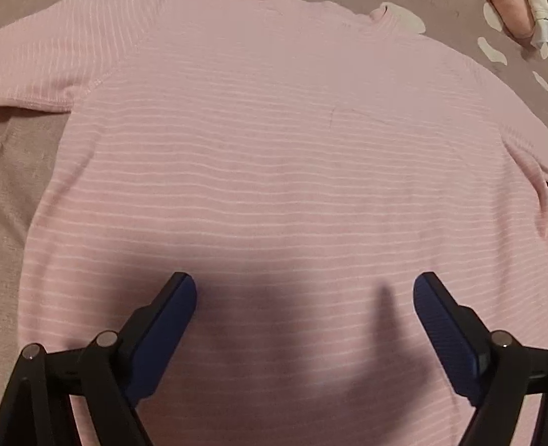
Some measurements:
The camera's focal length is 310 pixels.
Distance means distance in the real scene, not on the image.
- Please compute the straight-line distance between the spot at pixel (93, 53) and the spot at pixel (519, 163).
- 0.365 m.
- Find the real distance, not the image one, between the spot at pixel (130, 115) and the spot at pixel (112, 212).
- 0.057 m.
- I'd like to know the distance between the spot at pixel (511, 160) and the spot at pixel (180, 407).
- 0.305 m.
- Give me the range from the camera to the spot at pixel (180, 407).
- 0.098 m.
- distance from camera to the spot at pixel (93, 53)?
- 0.158 m.
